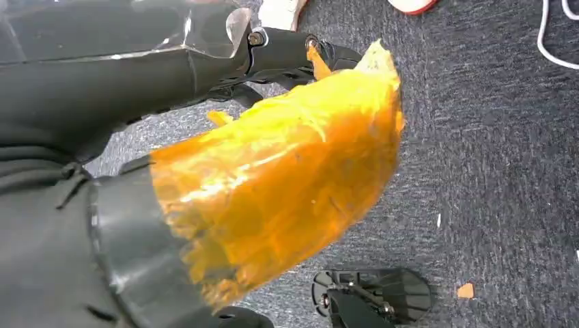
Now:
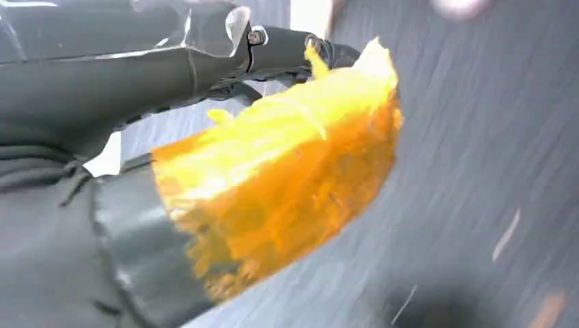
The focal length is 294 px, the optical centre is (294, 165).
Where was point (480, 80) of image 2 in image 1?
[416, 95]
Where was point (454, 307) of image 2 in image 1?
[389, 294]
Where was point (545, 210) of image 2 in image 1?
[463, 206]
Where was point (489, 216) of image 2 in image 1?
[420, 213]
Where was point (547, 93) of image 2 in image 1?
[467, 108]
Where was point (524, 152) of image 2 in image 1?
[449, 156]
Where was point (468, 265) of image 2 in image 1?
[402, 256]
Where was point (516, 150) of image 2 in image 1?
[442, 155]
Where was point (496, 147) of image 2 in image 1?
[427, 152]
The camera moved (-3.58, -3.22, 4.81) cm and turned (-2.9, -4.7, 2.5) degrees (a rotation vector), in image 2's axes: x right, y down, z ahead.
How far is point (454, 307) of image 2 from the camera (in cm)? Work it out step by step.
In image 1: (389, 294)
Lens distortion: small
Without the rotation = (389, 294) rotated by (2.9, 4.7, -2.5) degrees = (419, 276)
Parallax in x = 419 − 454 = -35 px
Pixels from centre = 419 − 294 = 125 px
Depth = (focal length × move right − pixels from centre × move ahead) ÷ parallax = (294 × (-3.58) − 125 × 4.81) ÷ (-35) = (-1052.52 − 601.25) ÷ (-35) = -1653.77 ÷ (-35) = 47.3 cm
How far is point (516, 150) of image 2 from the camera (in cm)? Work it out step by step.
In image 1: (442, 155)
Lens distortion: small
Without the rotation = (442, 155) rotated by (2.9, 4.7, -2.5) degrees = (473, 132)
Parallax in x = 473 − 516 = -43 px
Pixels from centre = 473 − 294 = 179 px
Depth = (focal length × move right − pixels from centre × move ahead) ÷ parallax = (294 × (-3.58) − 179 × 4.81) ÷ (-43) = (-1052.52 − 860.99) ÷ (-43) = -1913.51 ÷ (-43) = 44.5 cm
